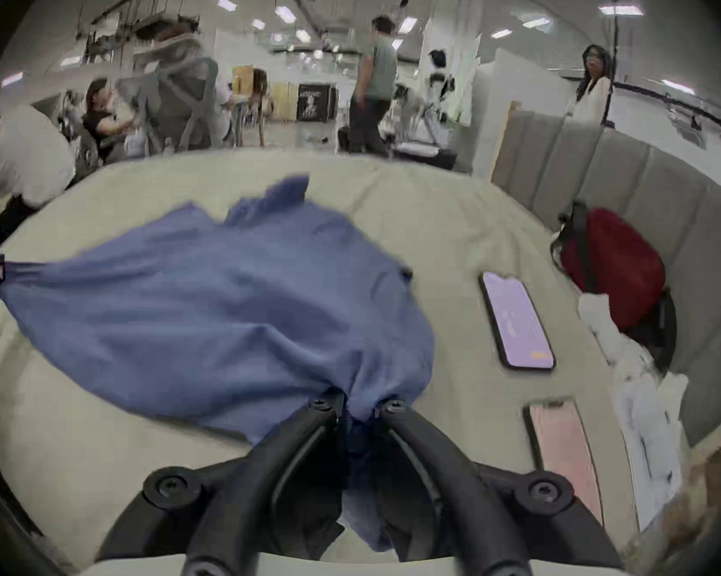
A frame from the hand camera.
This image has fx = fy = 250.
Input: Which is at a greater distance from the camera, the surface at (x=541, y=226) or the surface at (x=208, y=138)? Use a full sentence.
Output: Comparing the surface at (x=541, y=226) with the surface at (x=208, y=138), the object at greater depth is the surface at (x=208, y=138).
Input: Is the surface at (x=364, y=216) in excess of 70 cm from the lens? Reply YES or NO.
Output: NO
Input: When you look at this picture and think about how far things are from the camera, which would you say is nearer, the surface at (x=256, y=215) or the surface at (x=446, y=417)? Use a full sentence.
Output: From the camera's viewpoint, the closer of the surface at (x=256, y=215) and the surface at (x=446, y=417) is the surface at (x=446, y=417).
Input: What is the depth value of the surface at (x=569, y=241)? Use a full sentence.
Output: From where the picture was taken, the surface at (x=569, y=241) is about 36.9 cm away.
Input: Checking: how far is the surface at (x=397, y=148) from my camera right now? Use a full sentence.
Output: Measured from the camera, the surface at (x=397, y=148) is 243.3 cm away.
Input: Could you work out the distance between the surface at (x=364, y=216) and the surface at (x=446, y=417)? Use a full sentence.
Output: The direct distance between the surface at (x=364, y=216) and the surface at (x=446, y=417) works out to 34.1 cm.
